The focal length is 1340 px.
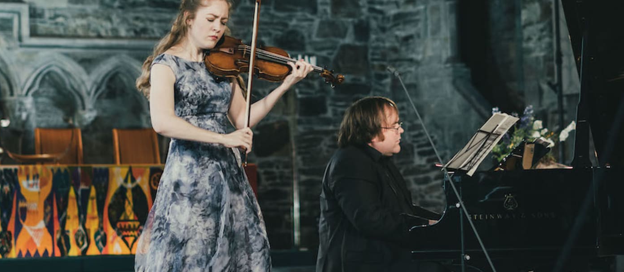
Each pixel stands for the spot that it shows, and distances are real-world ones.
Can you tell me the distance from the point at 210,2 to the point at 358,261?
133 centimetres

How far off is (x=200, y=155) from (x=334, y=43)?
8.56m

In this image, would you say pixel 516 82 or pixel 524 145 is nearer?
pixel 524 145

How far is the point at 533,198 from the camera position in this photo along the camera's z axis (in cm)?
468

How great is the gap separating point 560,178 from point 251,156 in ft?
25.8

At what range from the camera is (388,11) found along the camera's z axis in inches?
514

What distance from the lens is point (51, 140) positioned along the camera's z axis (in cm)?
1133

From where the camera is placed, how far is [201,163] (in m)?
4.34

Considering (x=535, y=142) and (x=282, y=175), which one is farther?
(x=282, y=175)

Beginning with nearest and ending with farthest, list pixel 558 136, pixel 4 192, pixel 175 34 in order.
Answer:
pixel 175 34 → pixel 558 136 → pixel 4 192

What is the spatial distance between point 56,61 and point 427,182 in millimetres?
3528

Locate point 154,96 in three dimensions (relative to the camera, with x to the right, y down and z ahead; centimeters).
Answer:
(-51, -13, 433)

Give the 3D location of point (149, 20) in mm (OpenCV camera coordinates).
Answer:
(-1470, -1047, 12130)

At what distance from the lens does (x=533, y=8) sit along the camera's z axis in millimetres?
11431

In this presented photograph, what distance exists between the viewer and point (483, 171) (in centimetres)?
468

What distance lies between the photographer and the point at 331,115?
12693 mm

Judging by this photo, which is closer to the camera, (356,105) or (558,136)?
(356,105)

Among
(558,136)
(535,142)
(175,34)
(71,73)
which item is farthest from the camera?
(71,73)

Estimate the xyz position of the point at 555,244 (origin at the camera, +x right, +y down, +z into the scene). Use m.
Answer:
(0.85, 0.38, 4.65)

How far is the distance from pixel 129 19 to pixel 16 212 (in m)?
2.68

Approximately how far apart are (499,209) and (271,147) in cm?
783

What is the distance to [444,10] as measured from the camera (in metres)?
12.3

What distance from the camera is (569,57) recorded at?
1096 cm
